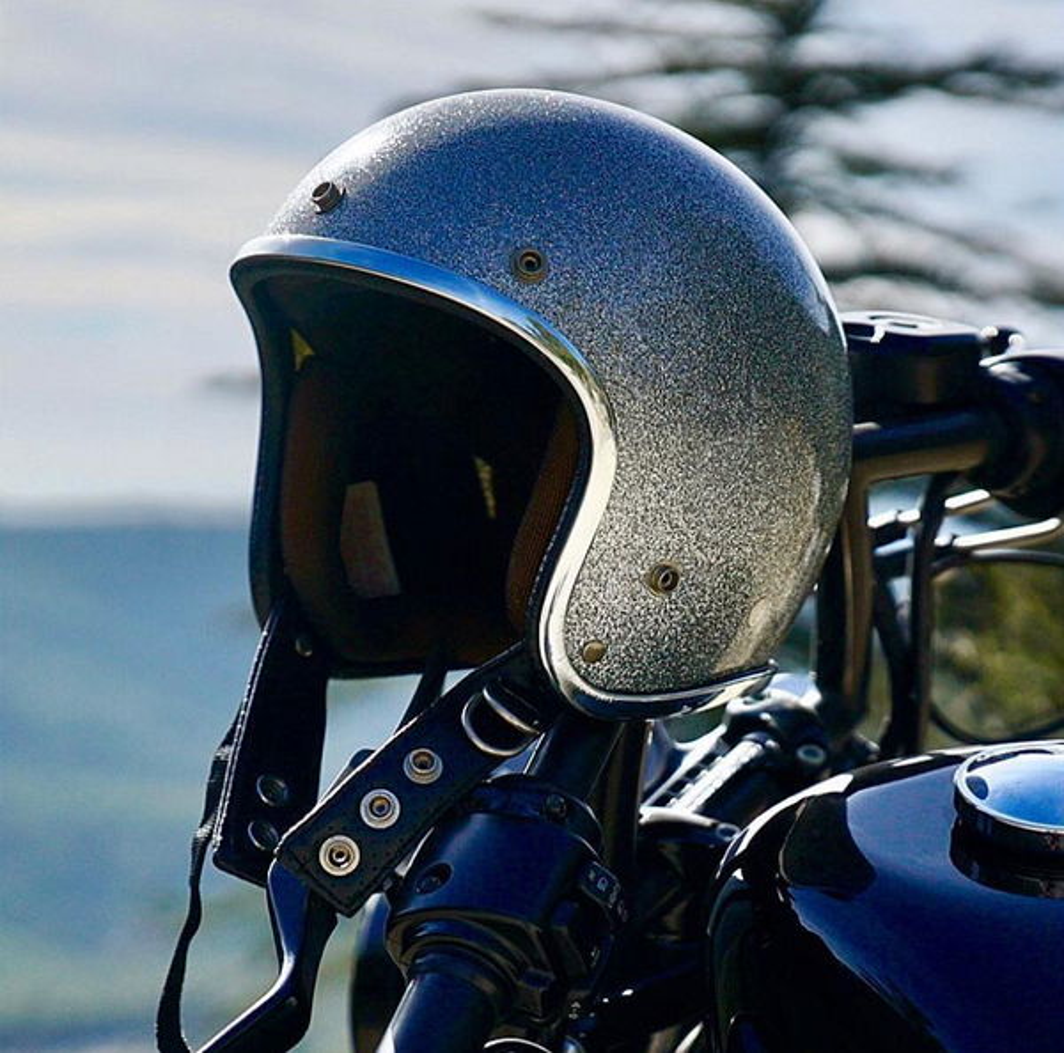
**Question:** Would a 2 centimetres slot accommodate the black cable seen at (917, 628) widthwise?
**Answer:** Yes.

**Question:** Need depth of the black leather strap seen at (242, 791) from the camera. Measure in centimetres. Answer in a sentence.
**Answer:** Looking through the camera, the black leather strap seen at (242, 791) is about 113.2 centimetres away.

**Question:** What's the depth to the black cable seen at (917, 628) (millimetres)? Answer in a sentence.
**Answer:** The black cable seen at (917, 628) sits 1240 millimetres from the camera.

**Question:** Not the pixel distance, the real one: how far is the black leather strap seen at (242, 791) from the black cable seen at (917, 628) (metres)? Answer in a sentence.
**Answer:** The distance separating the black leather strap seen at (242, 791) and the black cable seen at (917, 628) is roughly 0.319 metres.

